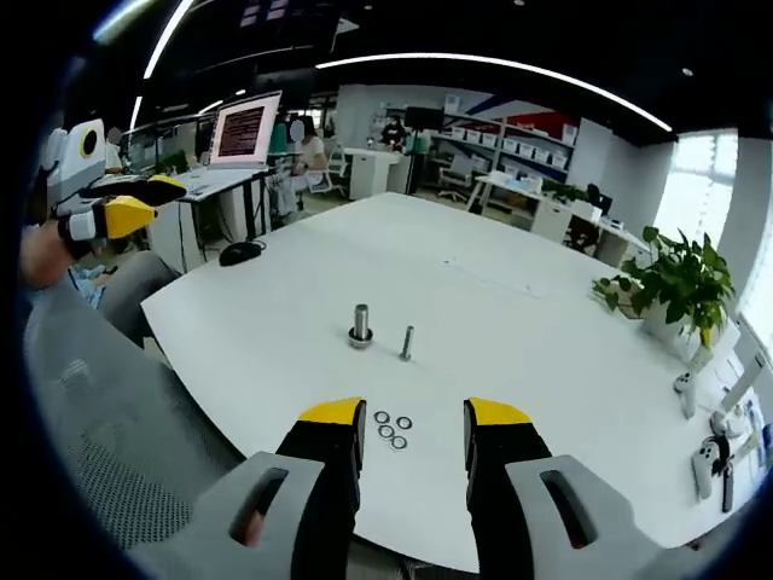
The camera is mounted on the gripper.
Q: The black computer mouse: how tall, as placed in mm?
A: 26
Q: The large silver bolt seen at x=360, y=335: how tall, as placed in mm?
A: 66
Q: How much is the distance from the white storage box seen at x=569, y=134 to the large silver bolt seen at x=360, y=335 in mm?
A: 6007
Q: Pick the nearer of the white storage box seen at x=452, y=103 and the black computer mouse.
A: black computer mouse
